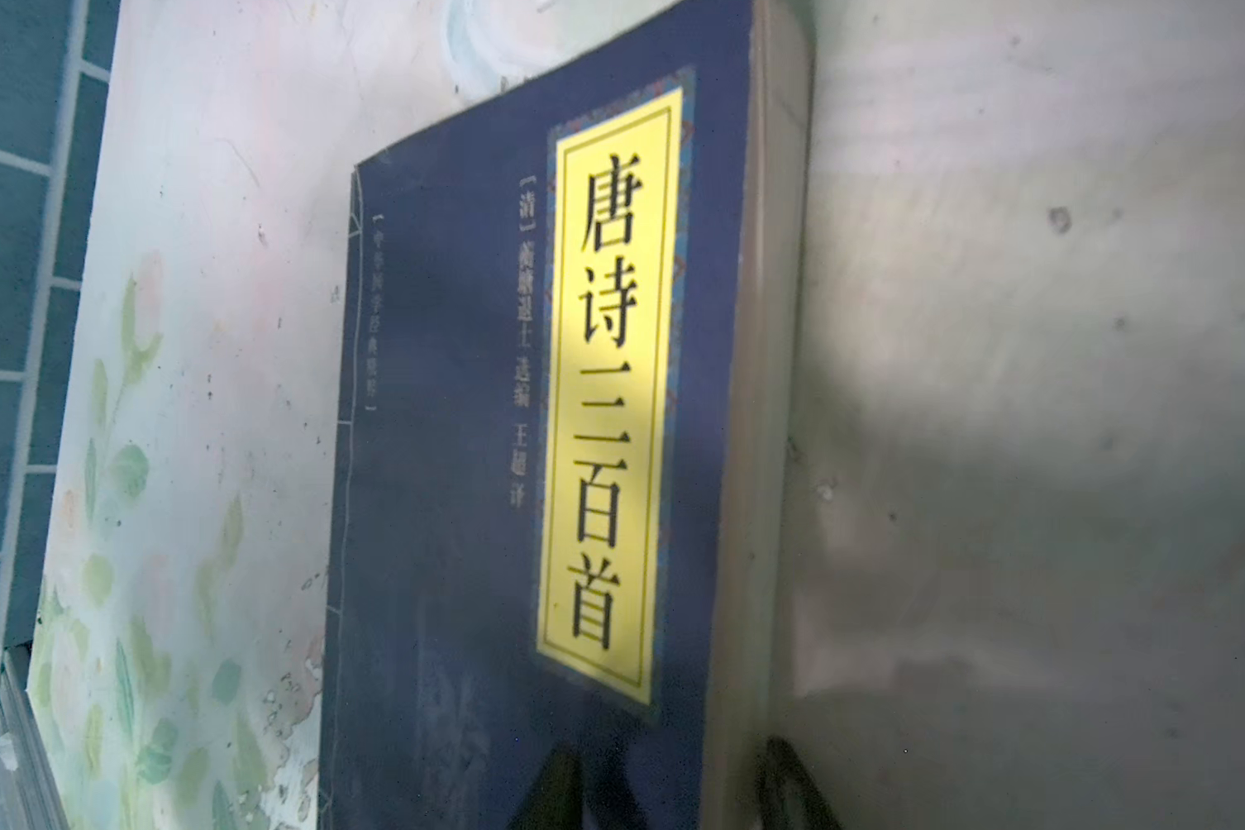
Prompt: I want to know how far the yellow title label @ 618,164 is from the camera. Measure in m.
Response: About 0.091 metres

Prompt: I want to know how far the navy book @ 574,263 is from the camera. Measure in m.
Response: About 0.096 metres

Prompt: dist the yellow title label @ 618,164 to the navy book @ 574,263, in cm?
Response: About 1.6 centimetres

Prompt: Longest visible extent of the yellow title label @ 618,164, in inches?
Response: About 3.3 inches

